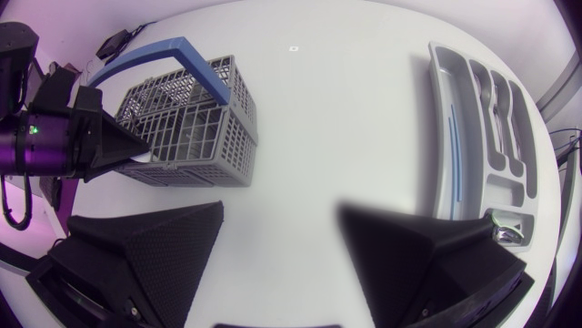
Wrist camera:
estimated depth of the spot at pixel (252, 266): 25.7 cm.
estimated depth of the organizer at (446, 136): 22.0 cm.
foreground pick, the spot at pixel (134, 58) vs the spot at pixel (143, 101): The spot at pixel (134, 58).
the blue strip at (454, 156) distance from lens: 25.0 cm.
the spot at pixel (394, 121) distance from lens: 29.4 cm.
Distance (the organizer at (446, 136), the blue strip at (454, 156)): 6.4 cm.
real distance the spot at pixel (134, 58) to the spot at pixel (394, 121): 35.1 cm.
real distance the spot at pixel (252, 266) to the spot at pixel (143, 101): 28.7 cm.
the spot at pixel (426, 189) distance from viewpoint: 24.6 cm.
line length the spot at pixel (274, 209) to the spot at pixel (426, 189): 22.6 cm.
